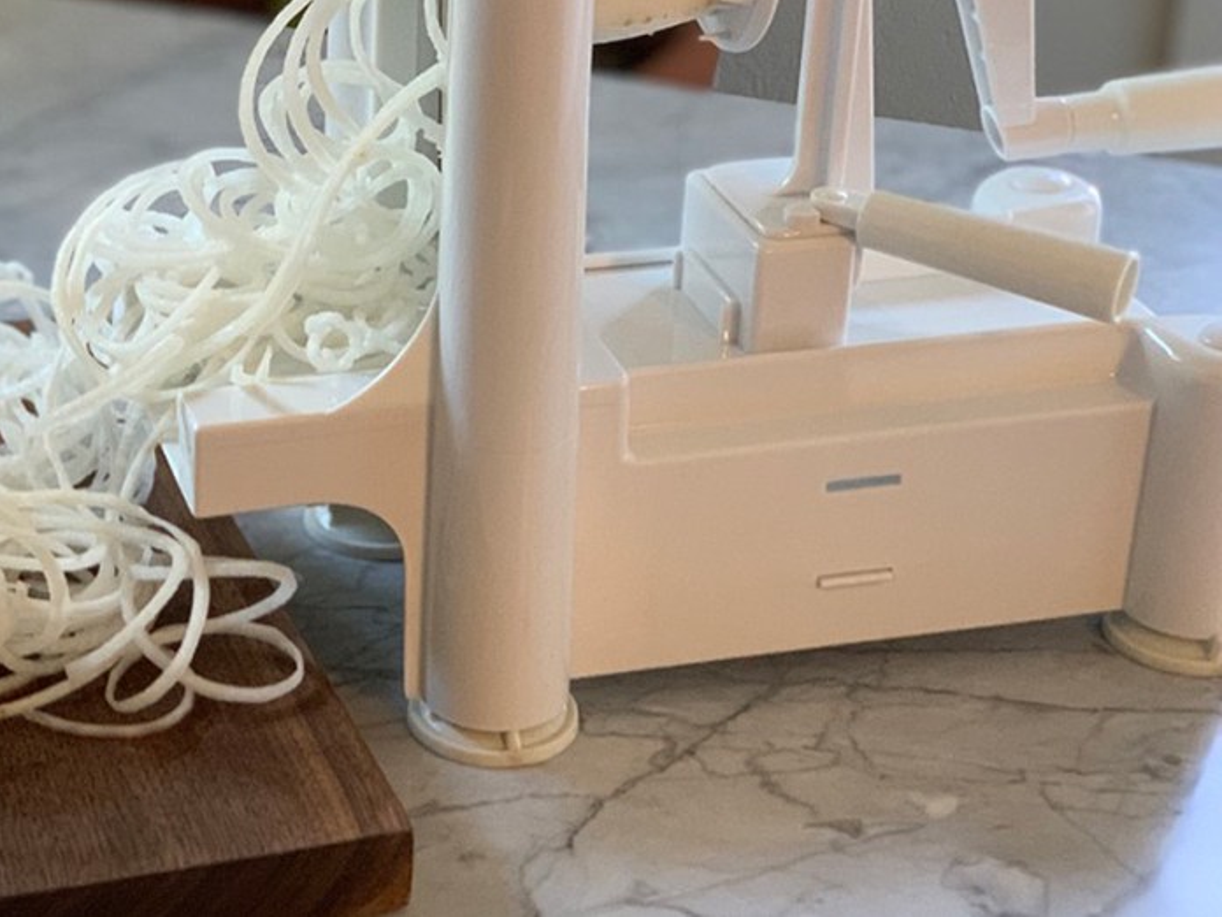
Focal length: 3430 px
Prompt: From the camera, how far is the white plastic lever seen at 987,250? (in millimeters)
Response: 840 millimeters

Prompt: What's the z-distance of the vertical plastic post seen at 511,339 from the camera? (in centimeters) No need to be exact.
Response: 82 centimeters

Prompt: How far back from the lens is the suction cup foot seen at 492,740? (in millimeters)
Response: 870 millimeters

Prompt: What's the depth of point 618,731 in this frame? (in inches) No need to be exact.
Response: 35 inches

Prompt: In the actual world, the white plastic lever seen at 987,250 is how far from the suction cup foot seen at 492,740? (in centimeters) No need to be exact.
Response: 17 centimeters

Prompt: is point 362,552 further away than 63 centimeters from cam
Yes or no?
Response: Yes

